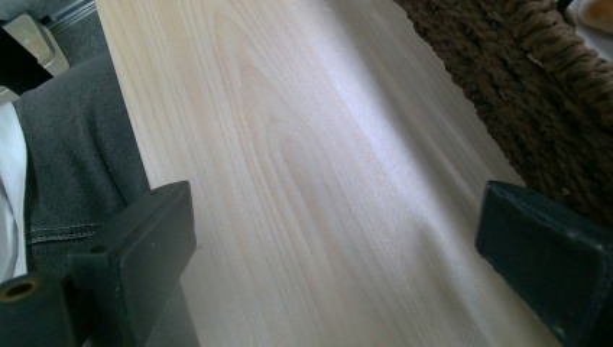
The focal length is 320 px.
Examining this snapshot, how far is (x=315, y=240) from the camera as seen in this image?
5.50 inches

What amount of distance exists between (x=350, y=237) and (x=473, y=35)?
0.09m

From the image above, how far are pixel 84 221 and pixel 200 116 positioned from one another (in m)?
0.16

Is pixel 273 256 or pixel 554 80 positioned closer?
pixel 554 80

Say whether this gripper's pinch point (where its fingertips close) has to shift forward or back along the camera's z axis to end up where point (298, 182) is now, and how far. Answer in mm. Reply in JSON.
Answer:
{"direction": "forward", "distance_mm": 36}

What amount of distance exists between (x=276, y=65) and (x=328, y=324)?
0.13 meters

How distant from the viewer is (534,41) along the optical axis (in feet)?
0.29

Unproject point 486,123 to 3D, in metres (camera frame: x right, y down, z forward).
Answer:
(0.079, -0.022, 0.137)

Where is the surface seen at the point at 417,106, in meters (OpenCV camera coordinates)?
(0.052, -0.031, 0.148)

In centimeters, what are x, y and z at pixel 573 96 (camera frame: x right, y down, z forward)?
(7.5, -2.1, 8.7)

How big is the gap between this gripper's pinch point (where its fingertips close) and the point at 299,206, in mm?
36

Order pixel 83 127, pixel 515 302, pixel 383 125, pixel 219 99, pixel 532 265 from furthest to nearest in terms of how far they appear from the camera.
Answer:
pixel 83 127 → pixel 219 99 → pixel 383 125 → pixel 515 302 → pixel 532 265

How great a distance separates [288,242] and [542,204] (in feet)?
0.31

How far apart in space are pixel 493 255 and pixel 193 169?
5.27 inches

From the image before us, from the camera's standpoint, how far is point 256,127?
16.0 cm

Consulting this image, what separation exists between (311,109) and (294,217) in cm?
5.5

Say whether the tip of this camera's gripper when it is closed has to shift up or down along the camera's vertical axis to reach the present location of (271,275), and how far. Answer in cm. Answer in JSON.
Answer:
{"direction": "down", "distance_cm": 3.9}

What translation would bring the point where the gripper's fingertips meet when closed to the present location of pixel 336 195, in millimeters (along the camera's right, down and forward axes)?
(5, 4, 31)

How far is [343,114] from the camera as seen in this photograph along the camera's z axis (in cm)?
15.3

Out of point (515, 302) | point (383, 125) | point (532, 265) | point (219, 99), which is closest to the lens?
point (532, 265)

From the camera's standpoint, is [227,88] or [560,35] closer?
[560,35]

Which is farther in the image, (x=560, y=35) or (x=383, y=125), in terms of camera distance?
(x=383, y=125)

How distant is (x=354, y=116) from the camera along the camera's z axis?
0.15 meters

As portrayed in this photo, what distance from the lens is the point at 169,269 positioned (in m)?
0.08

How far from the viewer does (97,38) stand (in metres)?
1.12

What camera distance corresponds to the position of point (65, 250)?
9.16 inches

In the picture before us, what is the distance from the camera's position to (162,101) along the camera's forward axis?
0.17 metres
